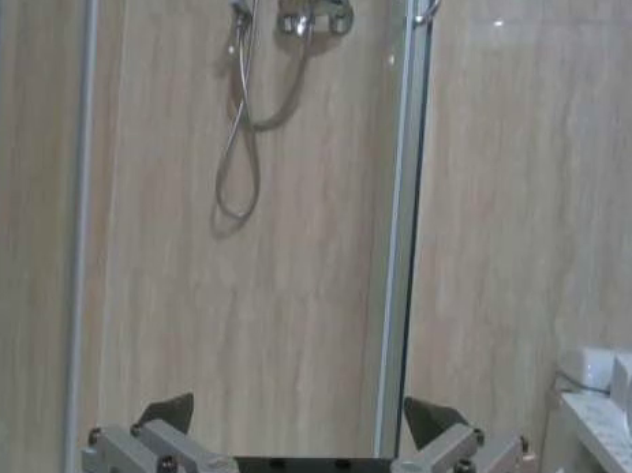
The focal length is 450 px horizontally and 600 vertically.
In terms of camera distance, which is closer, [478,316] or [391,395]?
[391,395]

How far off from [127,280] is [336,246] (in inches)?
22.78

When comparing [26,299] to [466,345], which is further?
[466,345]

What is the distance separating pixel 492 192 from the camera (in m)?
1.153

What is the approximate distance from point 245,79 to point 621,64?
0.926 m

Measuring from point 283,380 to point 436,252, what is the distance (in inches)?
18.19

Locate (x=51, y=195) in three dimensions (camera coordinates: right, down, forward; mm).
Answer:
(-618, -73, 989)

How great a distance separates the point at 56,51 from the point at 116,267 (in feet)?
1.450

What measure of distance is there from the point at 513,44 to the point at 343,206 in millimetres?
518

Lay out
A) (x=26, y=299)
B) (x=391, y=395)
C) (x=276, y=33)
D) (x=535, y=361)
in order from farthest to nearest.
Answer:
1. (x=276, y=33)
2. (x=535, y=361)
3. (x=26, y=299)
4. (x=391, y=395)

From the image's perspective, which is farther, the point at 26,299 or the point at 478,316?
the point at 478,316

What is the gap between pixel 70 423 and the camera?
486 millimetres

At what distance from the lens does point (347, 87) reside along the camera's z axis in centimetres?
119.1

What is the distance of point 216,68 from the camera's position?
1.217 m

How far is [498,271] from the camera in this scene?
1.139 m

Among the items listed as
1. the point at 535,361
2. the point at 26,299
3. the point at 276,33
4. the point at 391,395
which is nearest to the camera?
the point at 391,395

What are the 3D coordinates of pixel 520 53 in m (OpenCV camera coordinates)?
(0.506, -0.341, 1.164)

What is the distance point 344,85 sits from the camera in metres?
1.192

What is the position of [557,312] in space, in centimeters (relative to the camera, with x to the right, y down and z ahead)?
(58.1, 13.9, 112.0)

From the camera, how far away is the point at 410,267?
0.815m

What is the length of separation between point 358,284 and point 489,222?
1.126 feet

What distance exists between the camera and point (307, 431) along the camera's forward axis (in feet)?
3.712

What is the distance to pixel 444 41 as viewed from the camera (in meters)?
1.164
